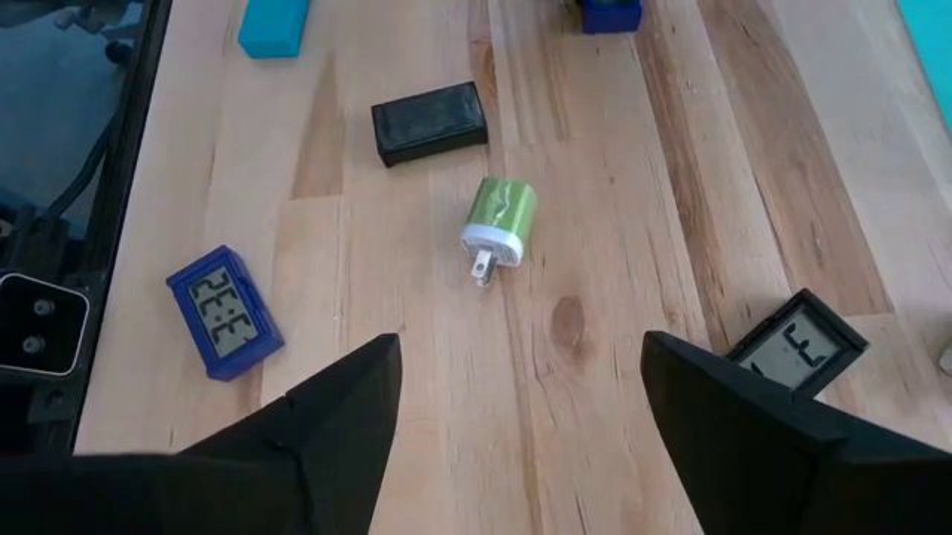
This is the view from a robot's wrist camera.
(1) Filling the blank in 'the black block at <432, 124> is to the ___ of the blue clock at <229, 320>', which word makes it false, right or left?
Solution: Left.
(2) If the camera were centred on the black block at <432, 124> and should pan to centre the black clock at <805, 344>, which pan direction would be an error, right or left?
Solution: Left.
(3) If this photo were mirrored side-to-side, on which side of centre would the black clock at <805, 344> be: left or right?
Solution: Left.
